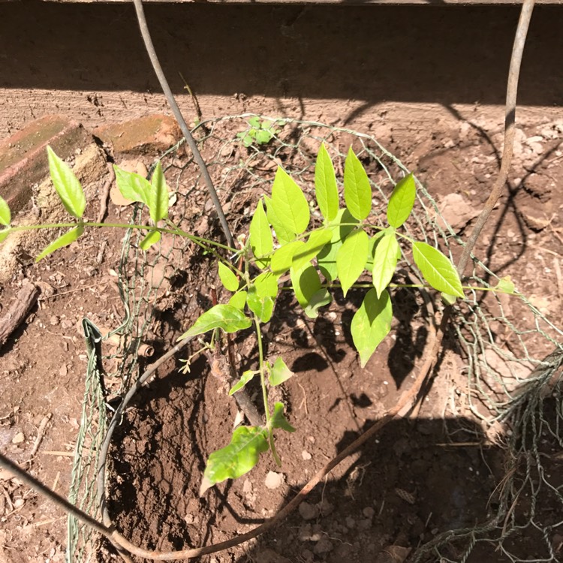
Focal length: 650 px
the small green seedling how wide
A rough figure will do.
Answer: 49 mm wide.
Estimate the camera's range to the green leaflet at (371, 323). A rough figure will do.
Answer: It's about 574 mm away.
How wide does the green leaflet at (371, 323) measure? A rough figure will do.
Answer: About 35 mm.
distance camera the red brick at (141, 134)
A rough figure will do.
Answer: 847 mm from the camera.
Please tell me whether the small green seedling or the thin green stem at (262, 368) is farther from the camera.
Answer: The small green seedling is farther.
